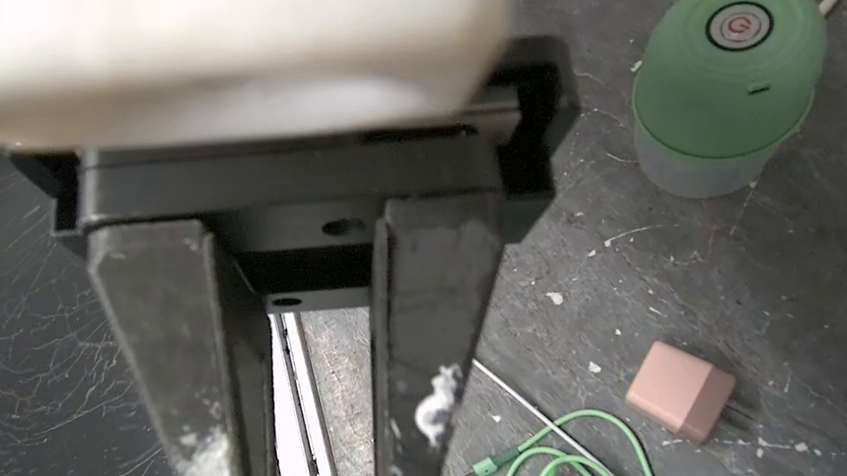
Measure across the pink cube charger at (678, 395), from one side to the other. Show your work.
True span ≈ 4.2 cm
Edge pixels: (663, 425), (698, 358)
Apparent span = √((698 − 663)² + (425 − 358)²) = 76 px
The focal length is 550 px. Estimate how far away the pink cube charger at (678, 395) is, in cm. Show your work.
Distance = focal length × true span / apparent span = 550 × 4.2 / 76 = 30.4 cm
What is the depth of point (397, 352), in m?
0.09
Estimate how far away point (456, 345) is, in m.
0.09
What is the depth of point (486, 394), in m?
0.39
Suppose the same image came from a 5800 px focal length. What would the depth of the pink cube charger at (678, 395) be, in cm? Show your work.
Distance = focal length × true span / apparent span = 5800 × 4.2 / 76 = 320.5 cm
